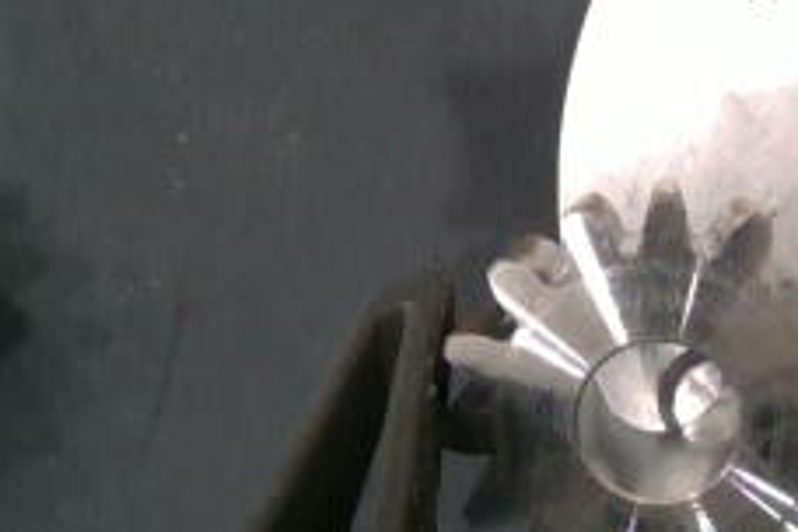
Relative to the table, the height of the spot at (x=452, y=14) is 0 millimetres.
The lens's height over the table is 160 millimetres.
